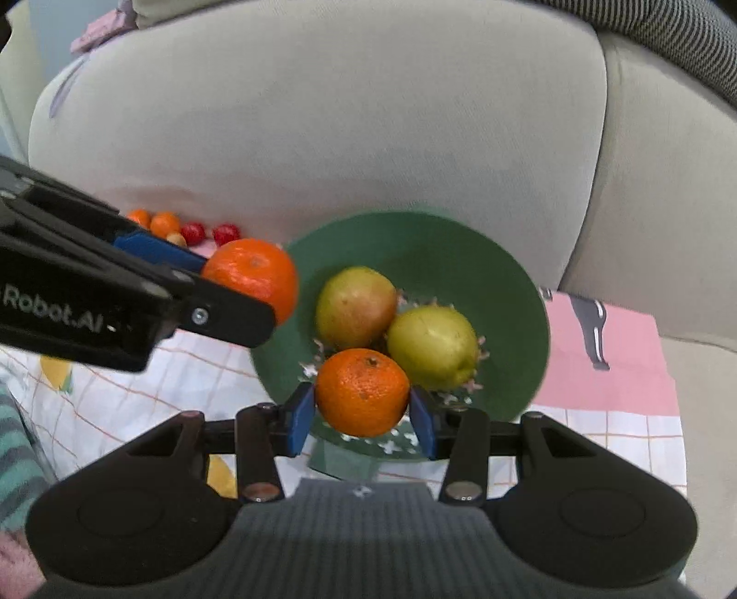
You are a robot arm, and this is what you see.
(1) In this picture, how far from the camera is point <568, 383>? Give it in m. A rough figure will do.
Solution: Estimated at 0.26 m.
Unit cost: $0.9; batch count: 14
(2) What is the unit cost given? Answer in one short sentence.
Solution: The unit cost is $0.9.
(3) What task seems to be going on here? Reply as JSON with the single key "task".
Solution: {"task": "moving fruit into or out of a bowl with grippers"}
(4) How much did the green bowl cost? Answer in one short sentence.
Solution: I can't tell the bowl's cost from the photo.
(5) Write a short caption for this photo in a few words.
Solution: Robot grippers handling fruit over a bowl
